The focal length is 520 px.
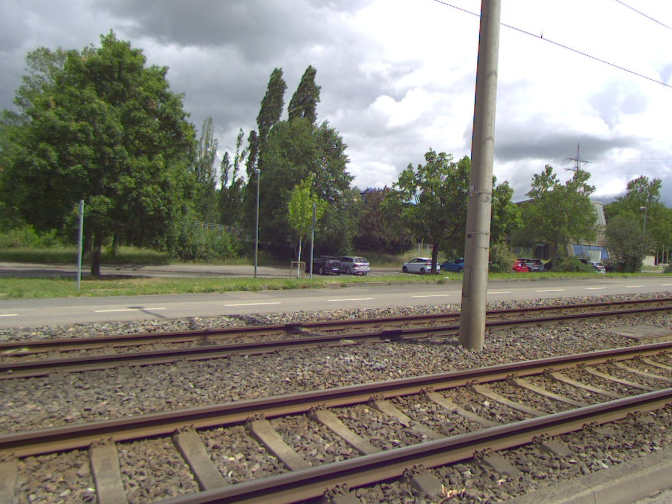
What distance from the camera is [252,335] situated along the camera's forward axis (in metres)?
8.17

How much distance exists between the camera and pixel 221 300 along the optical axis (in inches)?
539

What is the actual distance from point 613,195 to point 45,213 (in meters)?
63.2

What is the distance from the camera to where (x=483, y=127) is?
7.18m

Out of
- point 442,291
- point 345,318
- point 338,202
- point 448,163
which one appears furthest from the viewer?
point 338,202

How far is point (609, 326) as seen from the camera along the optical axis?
9261 mm

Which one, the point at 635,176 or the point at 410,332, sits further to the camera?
the point at 635,176

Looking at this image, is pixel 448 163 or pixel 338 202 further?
pixel 338 202

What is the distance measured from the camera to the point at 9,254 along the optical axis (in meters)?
35.1

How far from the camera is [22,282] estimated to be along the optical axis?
64.5 feet

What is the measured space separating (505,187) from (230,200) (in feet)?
155

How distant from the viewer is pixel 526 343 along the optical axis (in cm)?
746

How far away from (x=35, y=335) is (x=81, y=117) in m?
17.8

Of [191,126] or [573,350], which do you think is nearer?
[573,350]

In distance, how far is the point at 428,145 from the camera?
31004mm

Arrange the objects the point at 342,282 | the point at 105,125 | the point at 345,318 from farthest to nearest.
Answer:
the point at 105,125 > the point at 342,282 > the point at 345,318

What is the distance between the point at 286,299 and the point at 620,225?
36274 mm

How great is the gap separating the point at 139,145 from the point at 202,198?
107ft

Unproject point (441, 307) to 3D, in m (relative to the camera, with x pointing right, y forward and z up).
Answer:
(2.32, 11.22, -1.16)

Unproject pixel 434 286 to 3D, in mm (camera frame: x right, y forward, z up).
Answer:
(3648, 19046, -1221)

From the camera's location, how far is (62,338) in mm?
7162

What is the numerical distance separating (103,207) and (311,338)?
18548mm

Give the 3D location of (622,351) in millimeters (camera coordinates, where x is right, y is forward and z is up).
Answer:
(4153, 7330, -1390)
